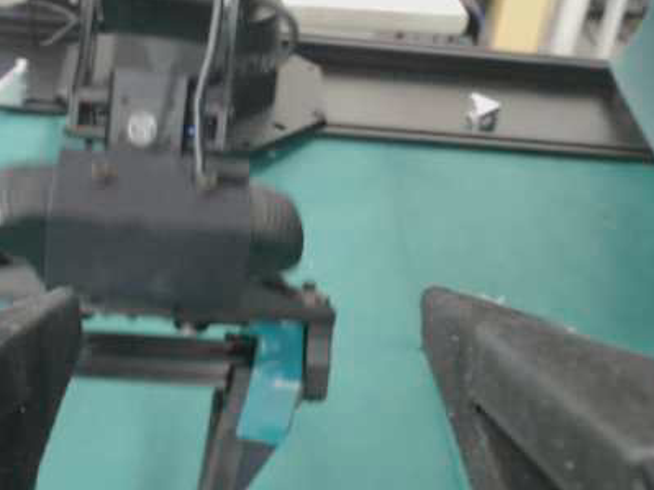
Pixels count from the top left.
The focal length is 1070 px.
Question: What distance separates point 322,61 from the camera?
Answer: 87.0 cm

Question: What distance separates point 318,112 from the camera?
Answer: 77.2 cm

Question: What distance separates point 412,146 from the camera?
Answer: 78.9 cm

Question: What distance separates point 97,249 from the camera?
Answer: 27.8 cm

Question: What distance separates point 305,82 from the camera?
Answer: 79.9 cm

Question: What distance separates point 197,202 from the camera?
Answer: 28.5 cm

